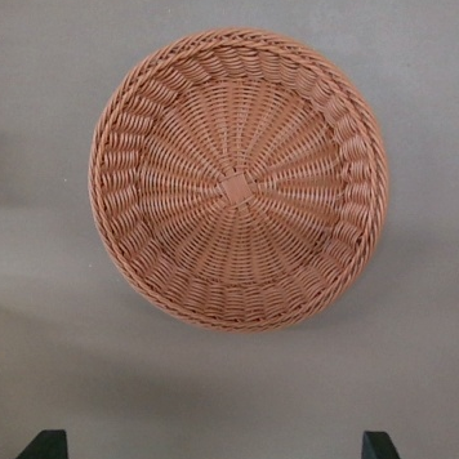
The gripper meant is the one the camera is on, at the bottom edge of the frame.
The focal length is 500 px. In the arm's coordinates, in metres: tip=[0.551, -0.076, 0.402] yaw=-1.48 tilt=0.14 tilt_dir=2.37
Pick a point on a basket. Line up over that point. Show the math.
Basket: pixel (240, 163)
Spot straight below the gripper: (279, 236)
Error right in the image: about -0.040 m
Error up in the image: about 0.077 m
Image right, in the arm's axes = (cos(yaw), sin(yaw)) = (cos(-1.48), sin(-1.48)) = (0.091, -0.996)
Image up, in the arm's axes = (-sin(yaw), cos(yaw)) = (0.996, 0.091)
Move = error right * image right + error up * image up = -0.040 * (0.091, -0.996) + 0.077 * (0.996, 0.091) = (0.073, 0.047) m
New position = tip + move = (0.551, -0.076) + (0.073, 0.047) = (0.624, -0.029) m
Length of the move = sqrt(0.073^2 + 0.047^2) = 0.087 m
Lined up to begin with (within 0.02 m)? 0.087 >= 0.02, so no
